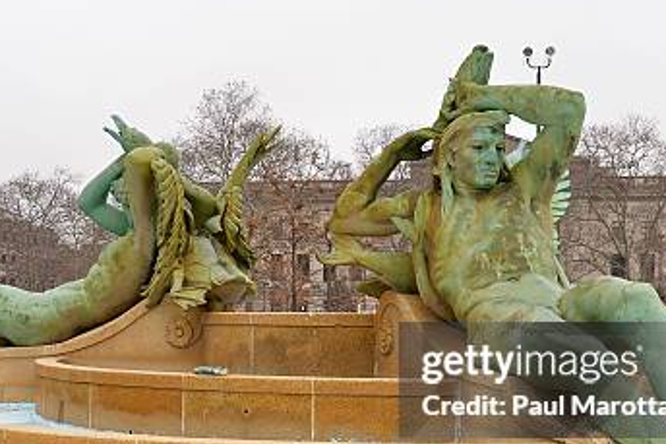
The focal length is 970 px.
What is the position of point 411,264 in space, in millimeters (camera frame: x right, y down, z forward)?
(833, 455, 10387)

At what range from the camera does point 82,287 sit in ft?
40.6

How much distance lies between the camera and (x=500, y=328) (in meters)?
7.61

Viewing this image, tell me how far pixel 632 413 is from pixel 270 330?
5.84 meters

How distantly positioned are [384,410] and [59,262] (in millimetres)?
54900

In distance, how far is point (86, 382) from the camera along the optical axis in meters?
9.49

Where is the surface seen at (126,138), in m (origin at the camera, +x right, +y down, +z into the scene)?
(-2.69, -1.09, 12.61)

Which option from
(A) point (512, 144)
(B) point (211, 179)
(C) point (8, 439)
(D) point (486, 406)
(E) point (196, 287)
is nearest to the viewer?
(C) point (8, 439)

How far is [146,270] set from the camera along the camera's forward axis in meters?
12.1

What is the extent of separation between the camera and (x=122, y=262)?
39.6 ft

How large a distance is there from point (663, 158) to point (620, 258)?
35.8 ft

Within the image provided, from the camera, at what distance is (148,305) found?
11.9 m

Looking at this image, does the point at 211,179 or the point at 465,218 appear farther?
the point at 211,179

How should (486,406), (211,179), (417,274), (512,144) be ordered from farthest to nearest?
(211,179)
(512,144)
(417,274)
(486,406)

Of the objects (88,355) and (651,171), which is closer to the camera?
(88,355)

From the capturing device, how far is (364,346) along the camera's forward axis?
11201 millimetres

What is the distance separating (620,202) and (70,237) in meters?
38.4

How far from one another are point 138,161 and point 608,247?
47522 millimetres

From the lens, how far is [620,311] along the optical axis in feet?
20.3

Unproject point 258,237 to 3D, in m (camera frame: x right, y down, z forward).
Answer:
(-3.27, 0.68, 42.40)

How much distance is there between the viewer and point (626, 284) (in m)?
6.28

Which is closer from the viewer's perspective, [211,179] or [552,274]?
[552,274]

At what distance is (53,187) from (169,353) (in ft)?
191
